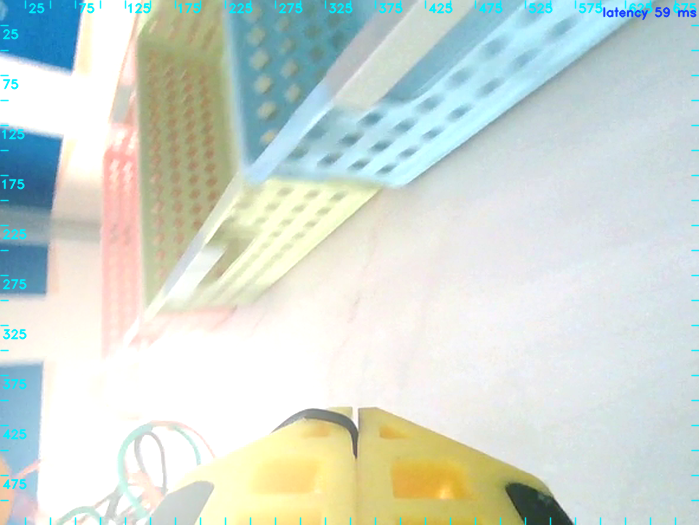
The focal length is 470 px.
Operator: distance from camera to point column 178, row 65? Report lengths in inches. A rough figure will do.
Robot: Point column 178, row 65 is at a depth of 18in.
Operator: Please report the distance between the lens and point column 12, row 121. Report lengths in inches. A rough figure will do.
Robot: The depth of point column 12, row 121 is 23in.
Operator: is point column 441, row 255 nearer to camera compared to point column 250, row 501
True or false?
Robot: False.
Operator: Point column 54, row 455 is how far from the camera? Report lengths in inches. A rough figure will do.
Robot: Point column 54, row 455 has a depth from the camera of 28in.
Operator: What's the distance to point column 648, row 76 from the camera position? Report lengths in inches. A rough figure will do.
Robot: Point column 648, row 76 lies at roughly 6in from the camera.
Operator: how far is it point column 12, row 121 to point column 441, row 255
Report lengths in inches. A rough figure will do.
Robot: As the crow flies, point column 12, row 121 to point column 441, row 255 is 24in.
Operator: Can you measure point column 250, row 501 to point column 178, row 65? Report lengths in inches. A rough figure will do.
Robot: In the real scene, point column 250, row 501 and point column 178, row 65 are separated by 19in, point to point.
